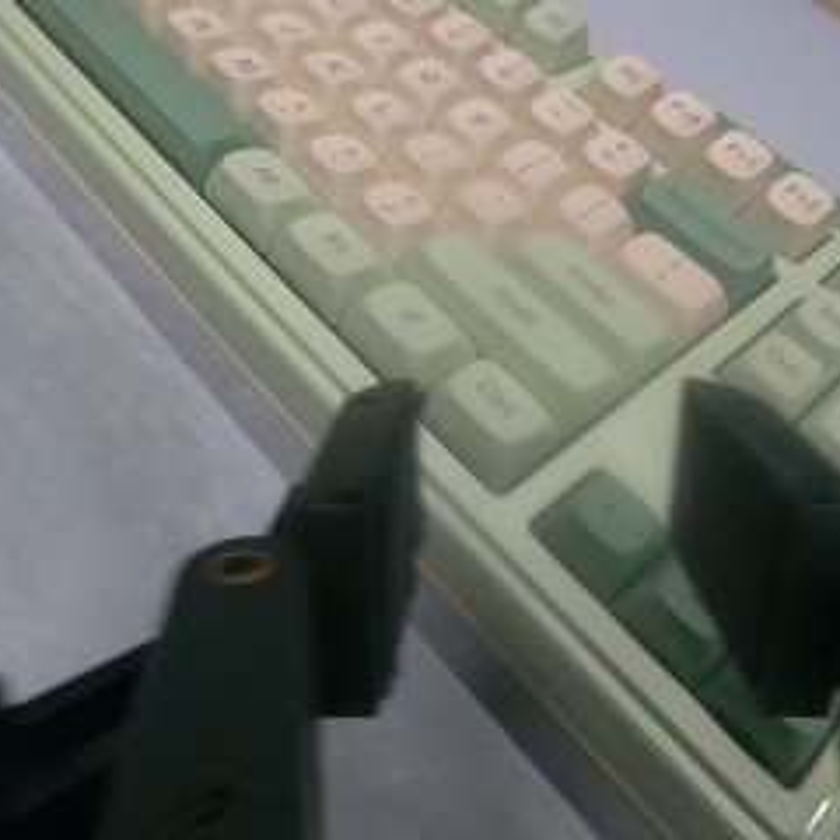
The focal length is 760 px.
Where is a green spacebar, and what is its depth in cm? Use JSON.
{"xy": [173, 110], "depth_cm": 16.3}
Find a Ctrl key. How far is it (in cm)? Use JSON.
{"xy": [491, 425], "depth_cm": 13.3}
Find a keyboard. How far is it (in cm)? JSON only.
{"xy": [432, 197], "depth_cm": 16.8}
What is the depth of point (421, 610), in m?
0.140
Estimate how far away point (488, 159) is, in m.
0.181
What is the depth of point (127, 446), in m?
0.145
